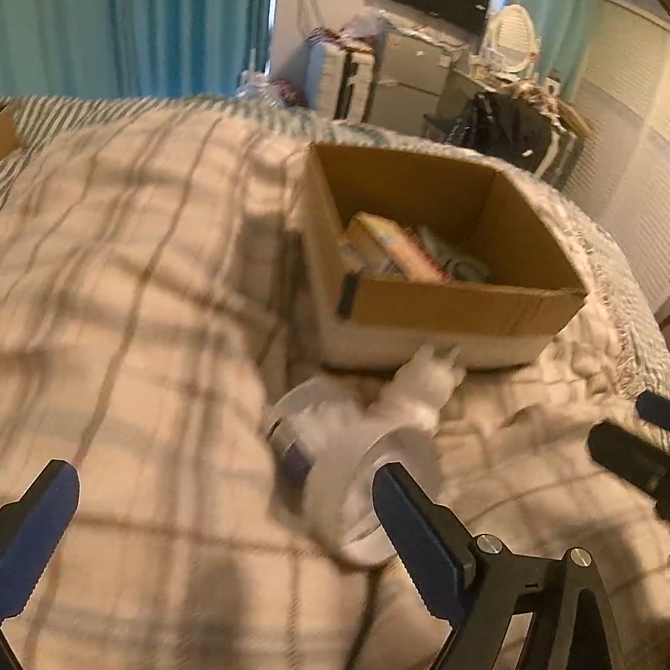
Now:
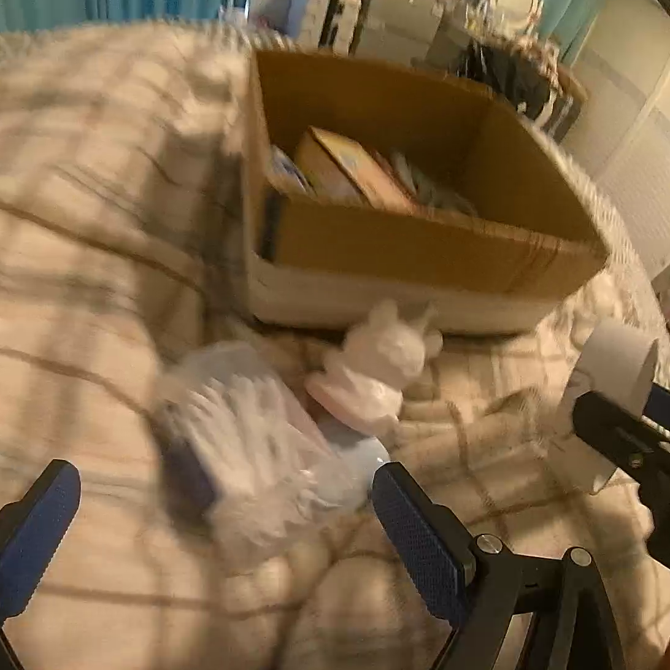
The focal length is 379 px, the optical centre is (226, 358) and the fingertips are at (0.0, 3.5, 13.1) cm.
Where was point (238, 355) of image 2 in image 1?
[323, 388]
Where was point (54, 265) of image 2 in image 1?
[182, 319]
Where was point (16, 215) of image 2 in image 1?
[142, 277]
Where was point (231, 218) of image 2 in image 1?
[299, 287]
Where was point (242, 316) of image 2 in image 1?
[315, 363]
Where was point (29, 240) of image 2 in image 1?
[155, 298]
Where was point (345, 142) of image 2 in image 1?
[385, 222]
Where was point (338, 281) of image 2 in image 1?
[390, 334]
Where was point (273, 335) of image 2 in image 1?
[343, 376]
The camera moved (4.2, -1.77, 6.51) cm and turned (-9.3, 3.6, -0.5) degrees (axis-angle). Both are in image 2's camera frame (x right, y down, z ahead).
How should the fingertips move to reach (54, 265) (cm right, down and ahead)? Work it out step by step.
In image 1: (182, 319)
Lens distortion: too large to triangulate
Estimated depth ≈ 17.5 cm
Right of the camera ≈ -8.8 cm
Down from the camera ≈ -4.7 cm
Offset = (right, down, depth) − fingertips = (-8.8, -4.7, 17.5) − (0.0, 3.5, 13.1) = (-8.8, -8.2, 4.4) cm
Is that point where the fingertips would close? no
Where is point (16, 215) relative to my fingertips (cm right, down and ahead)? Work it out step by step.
In image 1: (142, 277)
Lens distortion: too large to triangulate
Estimated depth ≈ 17.0 cm
Right of the camera ≈ -11.3 cm
Down from the camera ≈ -7.7 cm
Offset = (right, down, depth) − fingertips = (-11.3, -7.7, 17.0) − (0.0, 3.5, 13.1) = (-11.3, -11.2, 3.9) cm
Is that point where the fingertips would close? no
